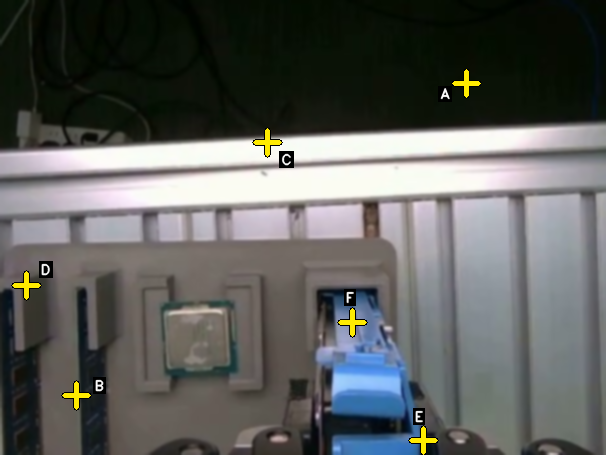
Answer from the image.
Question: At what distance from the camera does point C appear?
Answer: Estimated at 0.274m.

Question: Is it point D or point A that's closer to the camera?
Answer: Point D is closer.

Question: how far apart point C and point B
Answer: That's roughly 0.168m.

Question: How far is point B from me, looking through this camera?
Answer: Maybe 0.278m.

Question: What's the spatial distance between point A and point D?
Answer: It comes to 1.006m.

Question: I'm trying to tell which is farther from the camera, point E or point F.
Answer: It would be point F.

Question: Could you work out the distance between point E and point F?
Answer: That's roughly 0.079m.

